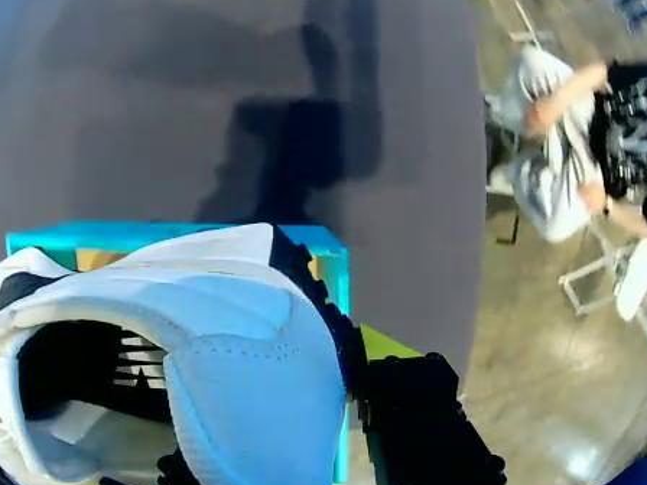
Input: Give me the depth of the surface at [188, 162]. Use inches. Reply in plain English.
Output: The camera is separated from the surface at [188, 162] by 13.5 inches.
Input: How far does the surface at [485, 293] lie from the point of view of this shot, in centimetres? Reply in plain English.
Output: The distance from the camera to the surface at [485, 293] is 132.4 centimetres.
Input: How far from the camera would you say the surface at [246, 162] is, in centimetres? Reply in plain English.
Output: The z-distance from the camera to the surface at [246, 162] is 35.2 centimetres.
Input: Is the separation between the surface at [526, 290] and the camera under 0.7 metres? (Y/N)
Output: N
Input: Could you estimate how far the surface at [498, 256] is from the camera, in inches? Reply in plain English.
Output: The surface at [498, 256] has a depth from the camera of 51.2 inches.
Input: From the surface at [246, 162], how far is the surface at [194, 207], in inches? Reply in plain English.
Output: The vector from the surface at [246, 162] to the surface at [194, 207] has a length of 3.4 inches.
